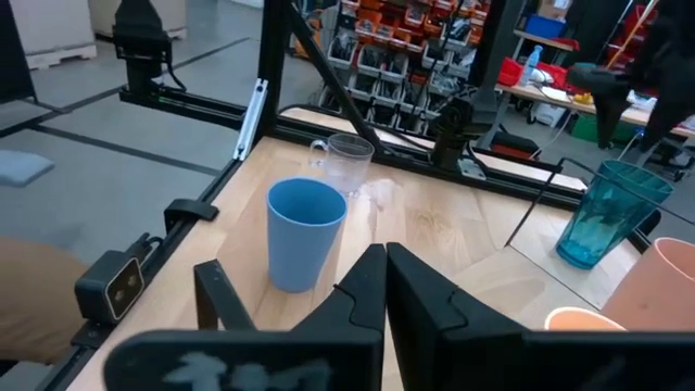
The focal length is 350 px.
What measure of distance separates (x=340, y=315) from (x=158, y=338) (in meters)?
0.033

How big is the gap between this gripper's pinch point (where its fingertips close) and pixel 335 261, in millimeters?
336

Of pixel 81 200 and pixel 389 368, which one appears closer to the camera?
pixel 389 368

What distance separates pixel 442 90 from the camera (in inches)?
84.53

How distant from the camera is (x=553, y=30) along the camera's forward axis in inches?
148.66

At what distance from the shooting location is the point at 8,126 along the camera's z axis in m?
1.938

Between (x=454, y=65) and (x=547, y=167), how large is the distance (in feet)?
4.693

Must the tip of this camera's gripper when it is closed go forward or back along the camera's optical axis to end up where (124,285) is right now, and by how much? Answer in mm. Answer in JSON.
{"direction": "forward", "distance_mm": 194}

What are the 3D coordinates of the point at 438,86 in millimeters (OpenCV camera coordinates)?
(544, -679, 2148)

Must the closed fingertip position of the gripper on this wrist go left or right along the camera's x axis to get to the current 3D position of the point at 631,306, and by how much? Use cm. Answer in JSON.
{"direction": "right", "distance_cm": 22.9}

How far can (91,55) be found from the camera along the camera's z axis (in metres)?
3.000

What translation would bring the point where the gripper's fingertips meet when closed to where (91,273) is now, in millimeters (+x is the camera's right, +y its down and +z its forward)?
(-222, 44, 177)

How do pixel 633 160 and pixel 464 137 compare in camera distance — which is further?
pixel 633 160

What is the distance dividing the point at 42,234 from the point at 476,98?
166.6cm

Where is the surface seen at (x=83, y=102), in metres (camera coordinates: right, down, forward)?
(-1.787, -0.637, 2.339)

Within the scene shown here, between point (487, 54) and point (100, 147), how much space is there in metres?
2.135

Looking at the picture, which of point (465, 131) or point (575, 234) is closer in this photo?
point (575, 234)

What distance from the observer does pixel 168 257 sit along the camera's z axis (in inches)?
15.13

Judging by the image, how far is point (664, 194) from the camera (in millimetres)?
467

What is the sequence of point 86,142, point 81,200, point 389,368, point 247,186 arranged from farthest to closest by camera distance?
point 86,142
point 81,200
point 247,186
point 389,368

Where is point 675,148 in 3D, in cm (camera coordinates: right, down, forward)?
(342.5, -51.6, 365.6)

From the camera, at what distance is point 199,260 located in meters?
0.391

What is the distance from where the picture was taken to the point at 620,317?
0.999ft

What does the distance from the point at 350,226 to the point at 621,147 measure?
4447 millimetres

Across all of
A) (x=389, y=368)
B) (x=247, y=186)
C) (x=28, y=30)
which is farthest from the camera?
(x=28, y=30)

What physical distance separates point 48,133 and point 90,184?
23.58 inches

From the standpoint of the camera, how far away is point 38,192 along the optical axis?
1.569 metres
